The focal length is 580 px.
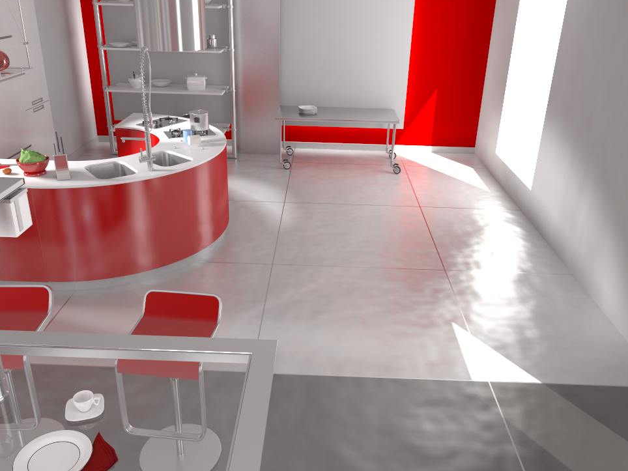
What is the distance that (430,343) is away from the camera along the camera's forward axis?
158 inches

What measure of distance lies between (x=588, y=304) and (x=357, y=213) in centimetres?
247

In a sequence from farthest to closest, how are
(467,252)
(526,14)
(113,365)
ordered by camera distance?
(526,14)
(467,252)
(113,365)

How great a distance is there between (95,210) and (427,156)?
517 cm

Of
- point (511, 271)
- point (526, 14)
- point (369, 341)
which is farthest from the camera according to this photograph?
point (526, 14)

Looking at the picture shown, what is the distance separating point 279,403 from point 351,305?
1.23 meters

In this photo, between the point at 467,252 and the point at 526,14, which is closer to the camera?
the point at 467,252

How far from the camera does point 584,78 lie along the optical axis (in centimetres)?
490

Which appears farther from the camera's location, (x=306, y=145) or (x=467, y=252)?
(x=306, y=145)

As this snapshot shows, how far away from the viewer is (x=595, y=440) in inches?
127

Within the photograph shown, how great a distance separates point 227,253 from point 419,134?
4166 millimetres

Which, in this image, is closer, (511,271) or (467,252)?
(511,271)

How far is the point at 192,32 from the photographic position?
520 cm

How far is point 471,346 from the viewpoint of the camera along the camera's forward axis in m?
3.99

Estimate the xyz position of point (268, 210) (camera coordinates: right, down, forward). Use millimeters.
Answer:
(-490, -265, 6163)

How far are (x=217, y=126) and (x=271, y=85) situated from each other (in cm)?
91

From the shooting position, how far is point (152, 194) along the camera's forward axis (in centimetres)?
446

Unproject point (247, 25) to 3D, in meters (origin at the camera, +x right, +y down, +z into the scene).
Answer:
(-0.85, -2.69, 7.38)

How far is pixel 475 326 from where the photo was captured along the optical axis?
4.22m

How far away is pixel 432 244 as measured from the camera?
18.0ft

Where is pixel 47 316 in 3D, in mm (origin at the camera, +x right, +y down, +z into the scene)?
(-1317, 403, 2860)

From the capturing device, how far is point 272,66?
758 cm

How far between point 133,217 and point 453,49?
526cm
